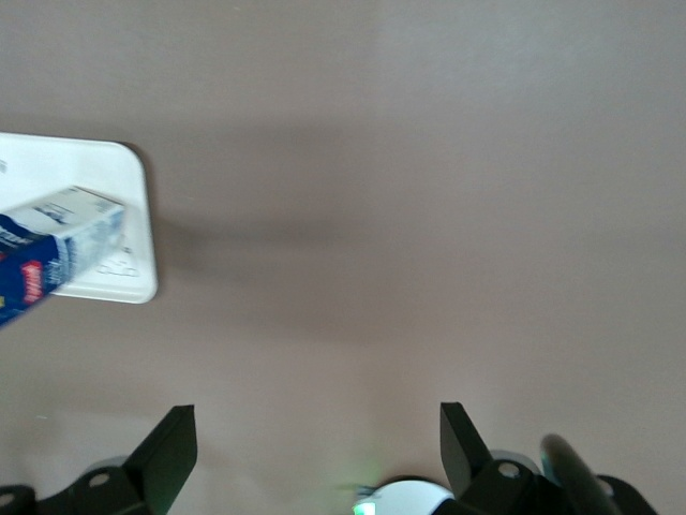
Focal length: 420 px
<question>Checking alignment with the milk at [43, 269]: does the arm go left or right?</question>
<answer>From what I can see, left.</answer>
<question>Homework: given the wrist camera view, must the robot's hand move up or down to point directly at the milk at [43, 269]?</question>
<answer>Up.</answer>
<question>How much further along its pointing direction must the tool tip go to reach the level of the milk at [43, 269] (inches)?</question>
<answer>Approx. 10.3 inches.</answer>
